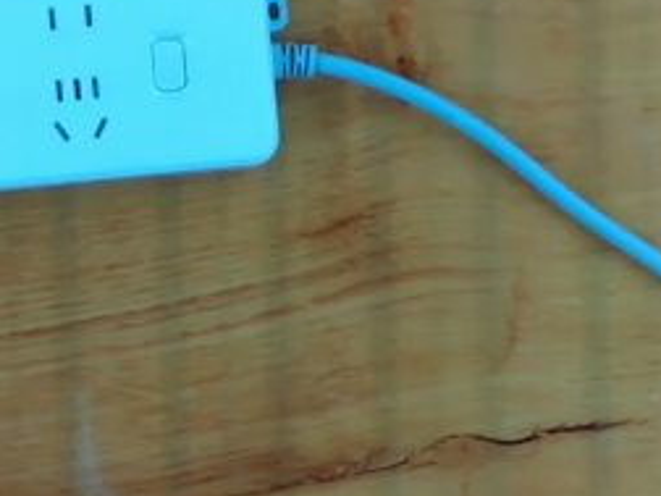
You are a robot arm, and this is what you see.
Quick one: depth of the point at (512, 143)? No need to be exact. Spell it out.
Forty-six centimetres.
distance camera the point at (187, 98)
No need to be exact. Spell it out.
Forty-one centimetres.
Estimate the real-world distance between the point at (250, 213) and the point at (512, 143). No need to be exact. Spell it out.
Ten centimetres.
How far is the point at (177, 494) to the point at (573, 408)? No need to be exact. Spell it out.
Fifteen centimetres.
